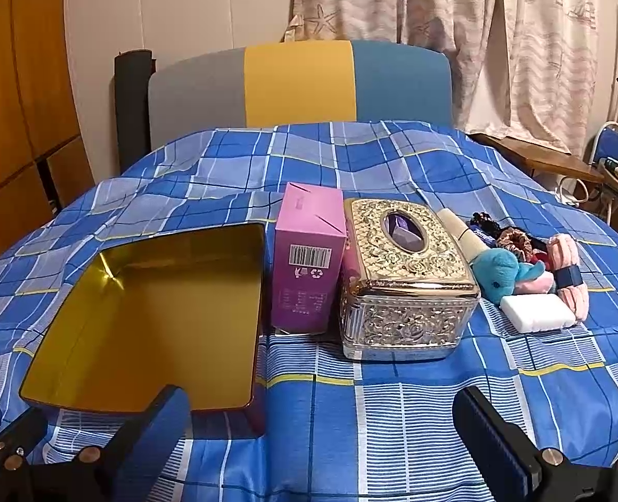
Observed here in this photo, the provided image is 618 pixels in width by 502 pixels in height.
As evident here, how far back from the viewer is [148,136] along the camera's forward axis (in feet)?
3.66

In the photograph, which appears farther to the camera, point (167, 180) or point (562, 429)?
point (167, 180)

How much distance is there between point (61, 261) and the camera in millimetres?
504

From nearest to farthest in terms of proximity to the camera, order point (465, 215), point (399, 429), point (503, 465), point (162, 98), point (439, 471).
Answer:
point (503, 465)
point (439, 471)
point (399, 429)
point (465, 215)
point (162, 98)

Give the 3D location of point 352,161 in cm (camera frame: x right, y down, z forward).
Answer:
(11.3, -24.3, 83.1)

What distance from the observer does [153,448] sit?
0.231 feet

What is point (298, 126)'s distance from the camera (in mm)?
952

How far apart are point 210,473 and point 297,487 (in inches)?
2.93

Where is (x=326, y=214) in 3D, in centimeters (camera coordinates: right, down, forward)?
(1.5, -3.3, 28.2)

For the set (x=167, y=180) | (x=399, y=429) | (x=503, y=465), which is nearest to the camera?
(x=503, y=465)

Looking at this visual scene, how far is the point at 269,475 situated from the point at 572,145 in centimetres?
181.1

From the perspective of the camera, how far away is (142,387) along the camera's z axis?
0.906 feet

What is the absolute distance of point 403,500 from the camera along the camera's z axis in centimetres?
18.0

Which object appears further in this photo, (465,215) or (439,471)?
(465,215)

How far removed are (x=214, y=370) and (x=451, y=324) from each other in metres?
0.23

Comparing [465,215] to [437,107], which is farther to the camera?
[437,107]

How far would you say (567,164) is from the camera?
3.106ft

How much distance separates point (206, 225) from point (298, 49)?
2.659ft

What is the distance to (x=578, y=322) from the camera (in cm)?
30.3

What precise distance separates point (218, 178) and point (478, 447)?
0.73 metres

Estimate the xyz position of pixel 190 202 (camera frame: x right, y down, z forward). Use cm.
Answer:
(-25.4, -11.0, 64.5)

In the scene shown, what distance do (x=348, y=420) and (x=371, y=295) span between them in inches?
4.23

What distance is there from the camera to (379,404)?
0.25 m
